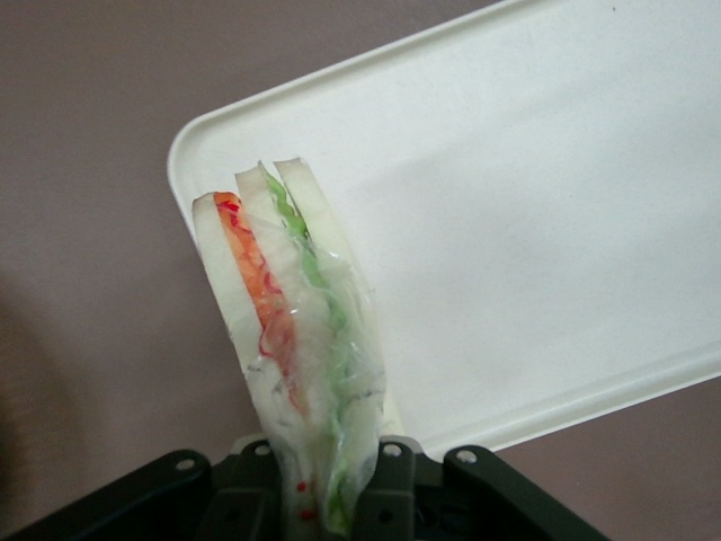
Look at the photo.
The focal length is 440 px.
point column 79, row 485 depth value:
30.6 cm
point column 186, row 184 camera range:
26.6 cm
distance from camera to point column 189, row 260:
28.0 cm
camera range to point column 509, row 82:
26.2 cm
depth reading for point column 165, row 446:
30.2 cm
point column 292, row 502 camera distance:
11.4 cm
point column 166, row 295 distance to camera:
28.4 cm
